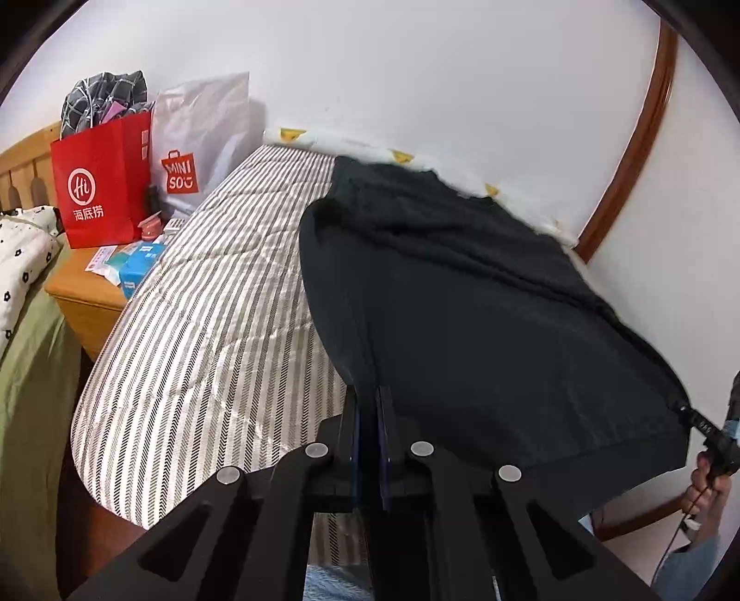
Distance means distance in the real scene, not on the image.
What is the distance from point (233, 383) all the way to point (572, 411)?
27.7 cm

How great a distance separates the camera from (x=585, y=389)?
0.223 m

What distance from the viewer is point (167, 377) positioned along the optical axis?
0.145 m

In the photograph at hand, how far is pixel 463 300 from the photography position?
256mm

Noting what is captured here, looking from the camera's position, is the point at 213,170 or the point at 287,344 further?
the point at 213,170

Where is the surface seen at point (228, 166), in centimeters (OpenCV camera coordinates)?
(-27.7, -30.6, 46.6)

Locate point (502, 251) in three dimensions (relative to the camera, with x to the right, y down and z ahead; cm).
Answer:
(18.6, -9.2, 35.2)

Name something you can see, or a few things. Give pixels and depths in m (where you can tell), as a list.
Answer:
- wooden nightstand (83, 296)
- bed (194, 324): 0.179 m
- white bag (199, 144): 0.395 m
- dark sweater (486, 324): 0.243 m
- red bag (102, 185)

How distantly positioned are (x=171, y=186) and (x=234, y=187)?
0.263 metres

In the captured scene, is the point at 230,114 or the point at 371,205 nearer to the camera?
the point at 371,205

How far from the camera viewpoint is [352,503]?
62 mm

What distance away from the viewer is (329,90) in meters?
0.461

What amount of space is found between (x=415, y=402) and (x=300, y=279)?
0.143m

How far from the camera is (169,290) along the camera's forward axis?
0.624 feet

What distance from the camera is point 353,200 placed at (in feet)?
0.986

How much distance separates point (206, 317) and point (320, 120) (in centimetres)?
53.7

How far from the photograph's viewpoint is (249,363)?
174mm

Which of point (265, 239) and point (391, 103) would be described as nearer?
point (265, 239)
